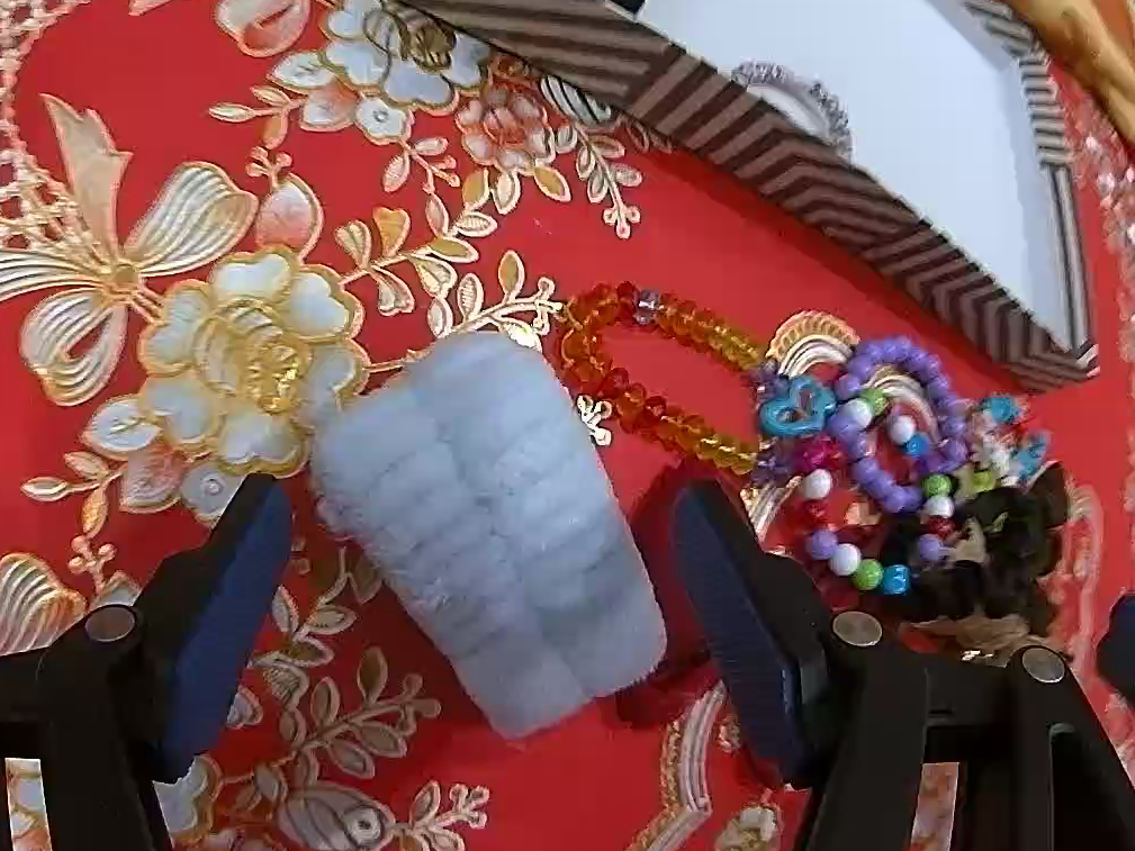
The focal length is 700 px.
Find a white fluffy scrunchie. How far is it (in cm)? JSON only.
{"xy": [466, 479], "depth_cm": 12.0}
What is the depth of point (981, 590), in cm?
15.9
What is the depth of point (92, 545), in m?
0.130
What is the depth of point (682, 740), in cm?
15.8
